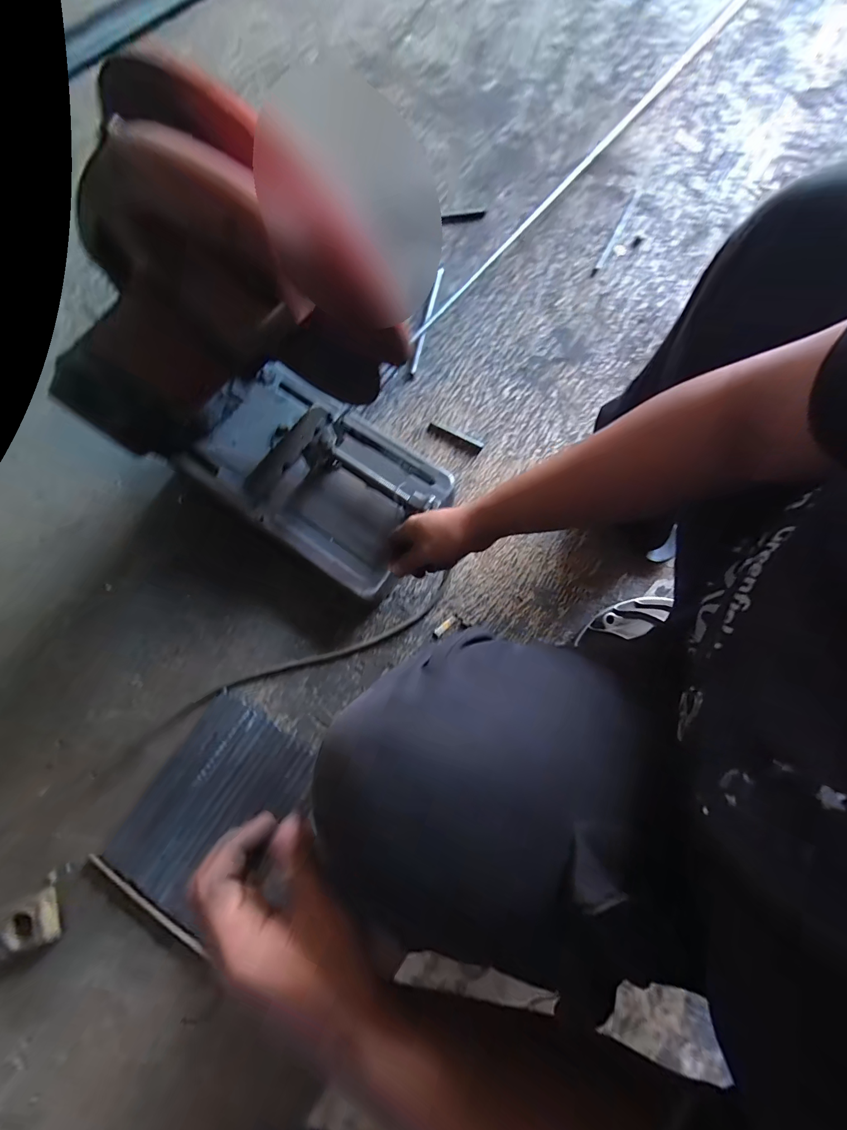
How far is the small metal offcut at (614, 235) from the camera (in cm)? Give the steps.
Edges: (637, 191), (593, 276)
Real span: about 20.7 cm
Span in pixels = sqrt((637 - 593)^2 + (276 - 191)^2) = 96 px
Focal length: about 390 px
Distance = focal length * real span / span in pixels = 390 * 20.7 / 96 = 84.1 cm
